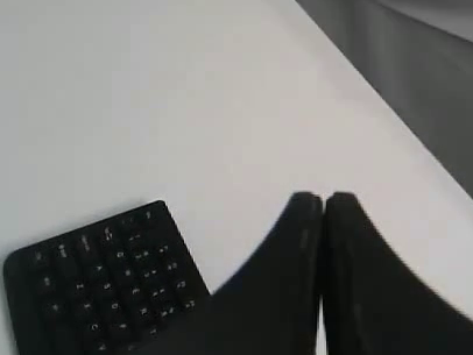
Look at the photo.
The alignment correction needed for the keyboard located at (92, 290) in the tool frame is 18.3 cm to the left and 23.9 cm down.
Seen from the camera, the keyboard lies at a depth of 47.9 cm.
